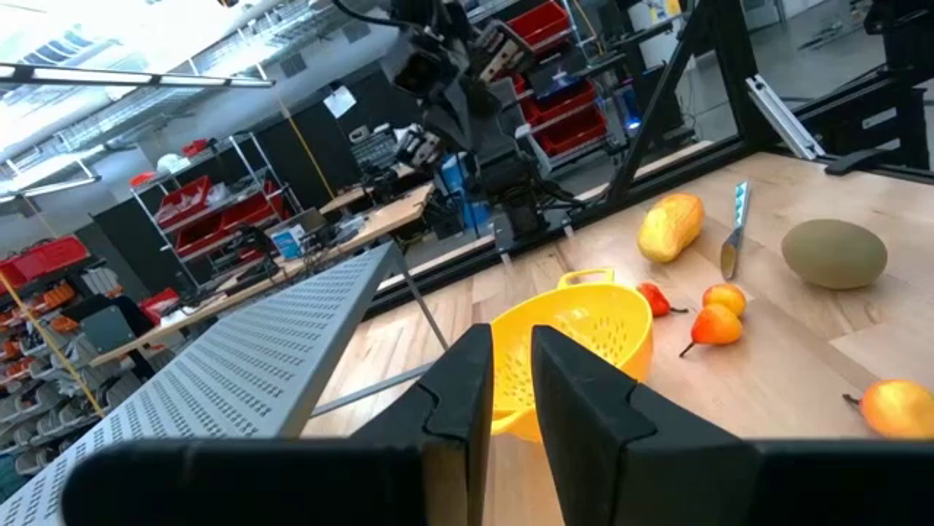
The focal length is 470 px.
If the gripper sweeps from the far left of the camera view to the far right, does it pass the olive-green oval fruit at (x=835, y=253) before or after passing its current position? after
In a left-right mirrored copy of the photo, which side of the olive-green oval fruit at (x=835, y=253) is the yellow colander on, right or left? right
